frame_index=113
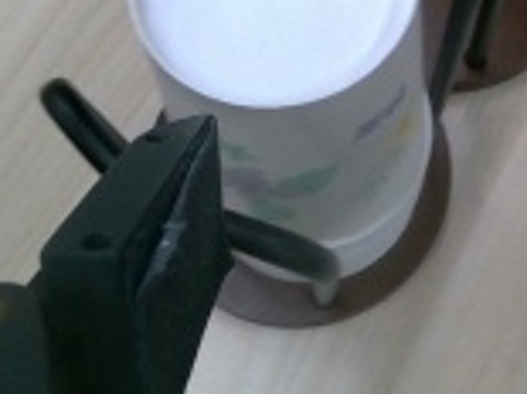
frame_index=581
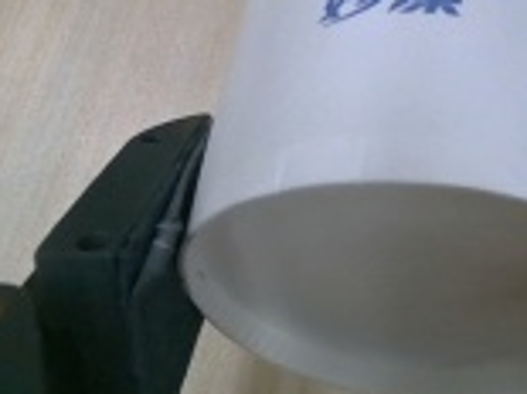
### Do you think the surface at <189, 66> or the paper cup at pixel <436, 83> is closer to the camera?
In this photo, of the surface at <189, 66> and the paper cup at pixel <436, 83>, the one closer to the camera is the paper cup at pixel <436, 83>.

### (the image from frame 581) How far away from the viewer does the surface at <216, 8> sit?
The distance between the lens and the surface at <216, 8> is 6.8 inches.

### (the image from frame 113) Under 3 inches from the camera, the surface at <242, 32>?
no

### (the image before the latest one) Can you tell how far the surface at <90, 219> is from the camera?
By my estimate, the surface at <90, 219> is 3.0 inches from the camera.

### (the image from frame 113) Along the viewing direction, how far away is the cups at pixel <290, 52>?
Measured from the camera, the cups at pixel <290, 52> are 5.2 inches away.

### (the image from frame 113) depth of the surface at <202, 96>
The distance from the camera to the surface at <202, 96> comes out to 5.2 inches.

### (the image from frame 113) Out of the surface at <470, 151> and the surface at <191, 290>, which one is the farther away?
Between the surface at <470, 151> and the surface at <191, 290>, the one lying at greater depth is the surface at <470, 151>.

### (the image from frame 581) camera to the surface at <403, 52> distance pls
The distance from the camera to the surface at <403, 52> comes out to 2.4 inches.

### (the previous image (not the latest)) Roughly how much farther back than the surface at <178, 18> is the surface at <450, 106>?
The distance from the camera to the surface at <450, 106> minus the distance to the surface at <178, 18> comes out to 5.2 inches.

